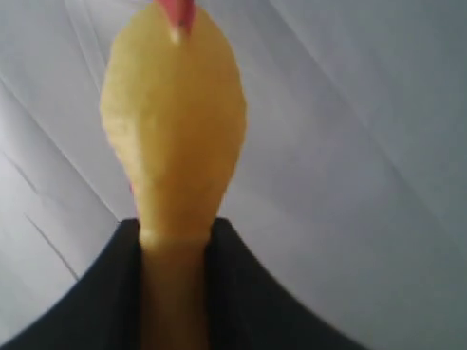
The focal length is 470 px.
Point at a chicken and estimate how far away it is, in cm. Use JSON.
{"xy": [174, 106], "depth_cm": 9.6}
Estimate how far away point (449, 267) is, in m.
0.468
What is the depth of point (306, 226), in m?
0.497
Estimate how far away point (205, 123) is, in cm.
9.8
